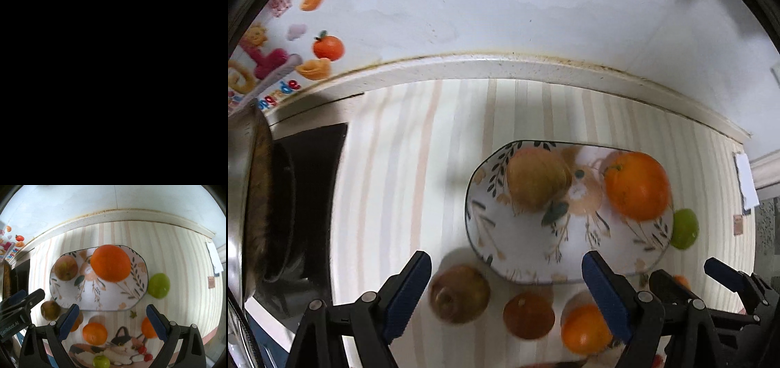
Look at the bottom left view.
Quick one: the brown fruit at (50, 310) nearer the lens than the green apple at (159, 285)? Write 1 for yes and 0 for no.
0
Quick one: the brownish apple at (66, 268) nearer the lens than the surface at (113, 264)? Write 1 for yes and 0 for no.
0
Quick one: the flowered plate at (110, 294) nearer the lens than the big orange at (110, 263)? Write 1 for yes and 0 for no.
0
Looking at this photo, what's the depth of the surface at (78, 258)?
Around 22.9 cm.
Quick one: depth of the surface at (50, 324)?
Estimated at 6.1 cm.
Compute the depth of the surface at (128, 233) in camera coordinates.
Its depth is about 23.2 cm.
